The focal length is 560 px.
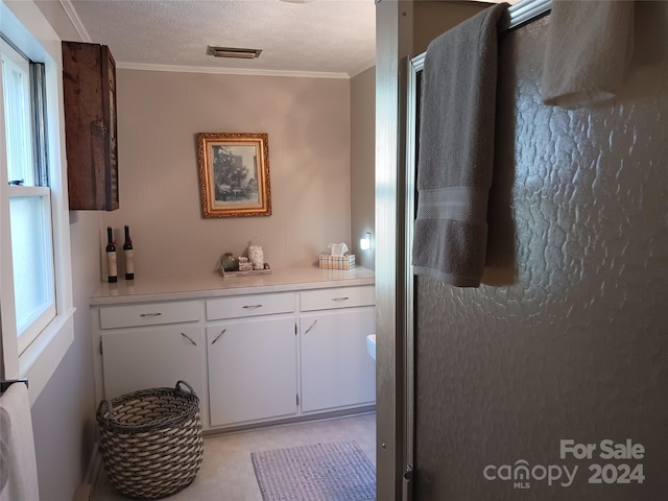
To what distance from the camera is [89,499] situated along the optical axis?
8.27ft

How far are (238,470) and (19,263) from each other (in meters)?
1.57

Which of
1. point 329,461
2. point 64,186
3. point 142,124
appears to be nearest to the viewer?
point 64,186

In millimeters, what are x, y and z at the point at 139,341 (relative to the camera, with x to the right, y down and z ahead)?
(-1038, 487, 2959)

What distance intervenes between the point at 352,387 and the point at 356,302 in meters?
0.53

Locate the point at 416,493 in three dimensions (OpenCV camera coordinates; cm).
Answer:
(17, 51, 117)

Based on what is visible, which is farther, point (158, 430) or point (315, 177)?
point (315, 177)

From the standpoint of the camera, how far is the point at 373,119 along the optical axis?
3455 millimetres

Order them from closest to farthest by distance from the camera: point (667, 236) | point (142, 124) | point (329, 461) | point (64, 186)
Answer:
1. point (667, 236)
2. point (64, 186)
3. point (329, 461)
4. point (142, 124)

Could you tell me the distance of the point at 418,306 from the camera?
114 centimetres

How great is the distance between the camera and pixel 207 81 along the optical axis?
3.52 m

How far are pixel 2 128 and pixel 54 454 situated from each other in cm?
122

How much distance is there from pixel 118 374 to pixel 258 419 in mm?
826

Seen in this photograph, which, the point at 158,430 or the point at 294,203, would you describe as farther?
the point at 294,203

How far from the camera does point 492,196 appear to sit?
0.88 metres

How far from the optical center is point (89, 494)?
250cm

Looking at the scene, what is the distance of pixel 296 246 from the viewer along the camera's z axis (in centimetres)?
382

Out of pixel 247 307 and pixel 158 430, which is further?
pixel 247 307

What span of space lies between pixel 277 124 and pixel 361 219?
0.85 metres

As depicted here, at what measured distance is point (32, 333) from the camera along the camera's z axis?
180 centimetres

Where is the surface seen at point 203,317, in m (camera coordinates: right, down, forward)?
(-0.72, 0.37, 3.06)

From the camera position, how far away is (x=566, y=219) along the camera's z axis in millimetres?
743

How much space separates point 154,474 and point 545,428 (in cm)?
220
